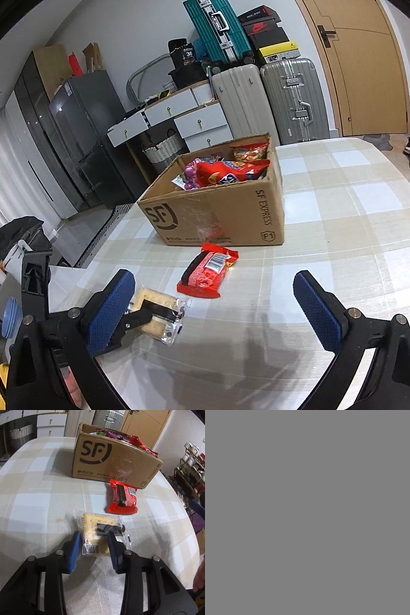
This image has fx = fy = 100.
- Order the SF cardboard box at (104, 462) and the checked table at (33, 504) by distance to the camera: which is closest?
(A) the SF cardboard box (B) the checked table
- (B) the checked table
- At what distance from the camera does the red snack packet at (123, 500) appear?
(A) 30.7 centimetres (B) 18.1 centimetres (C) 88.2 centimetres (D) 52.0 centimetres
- (B) 18.1 centimetres
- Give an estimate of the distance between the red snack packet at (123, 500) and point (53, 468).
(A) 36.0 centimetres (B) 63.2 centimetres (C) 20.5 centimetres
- (C) 20.5 centimetres
